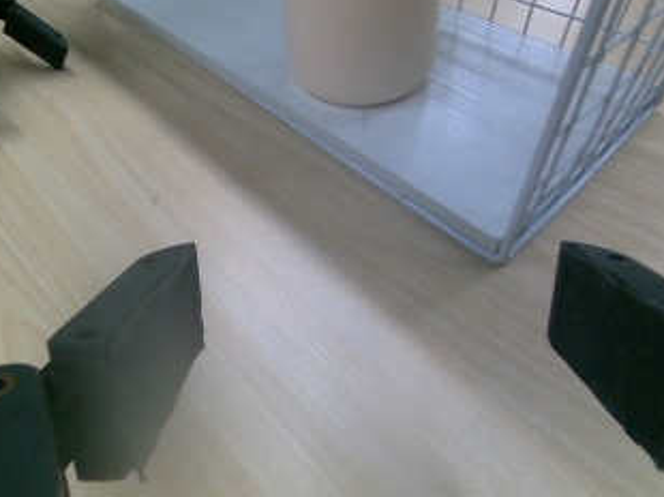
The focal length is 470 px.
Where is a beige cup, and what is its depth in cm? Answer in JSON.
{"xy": [360, 24], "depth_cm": 21.4}
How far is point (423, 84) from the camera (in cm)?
25.9
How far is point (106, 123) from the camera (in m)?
0.282
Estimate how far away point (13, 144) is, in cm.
27.3
